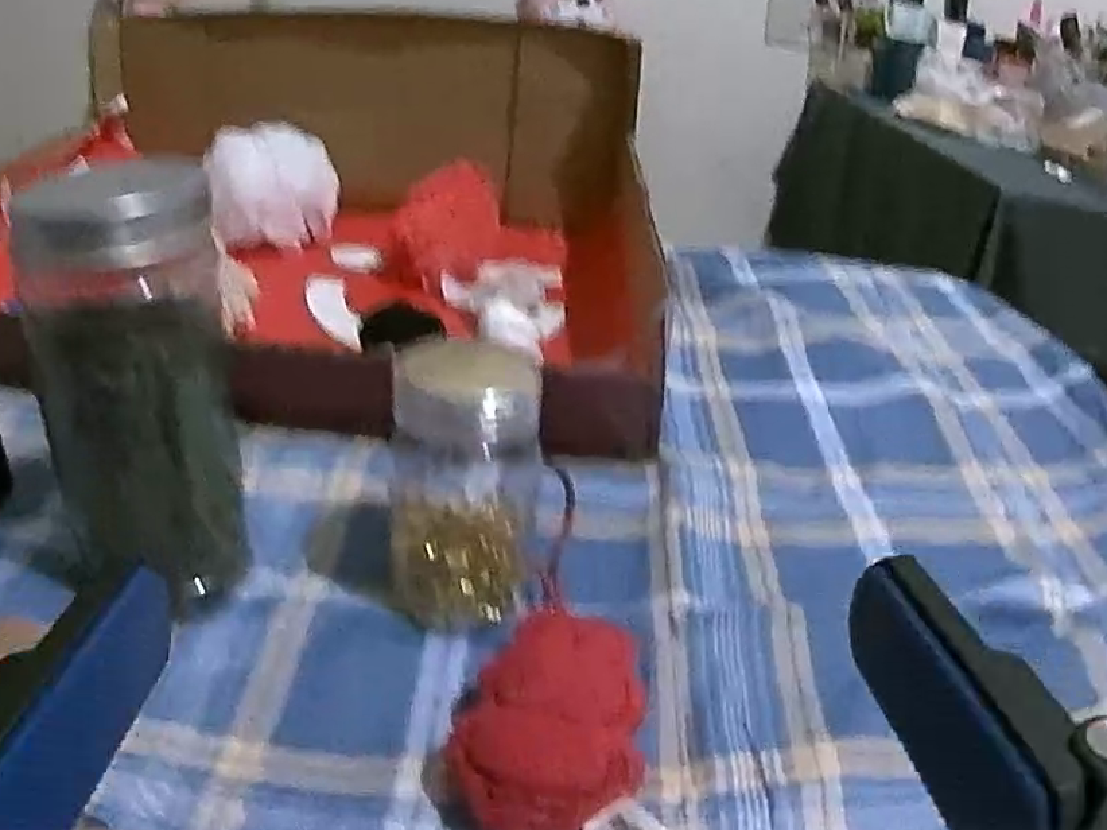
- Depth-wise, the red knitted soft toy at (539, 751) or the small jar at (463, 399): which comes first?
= red knitted soft toy
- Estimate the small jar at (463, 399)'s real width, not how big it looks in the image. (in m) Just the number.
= 0.040
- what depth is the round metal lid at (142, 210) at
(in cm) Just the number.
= 17.8
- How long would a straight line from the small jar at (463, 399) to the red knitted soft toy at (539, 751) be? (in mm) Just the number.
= 89
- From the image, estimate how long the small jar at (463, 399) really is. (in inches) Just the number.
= 3.3
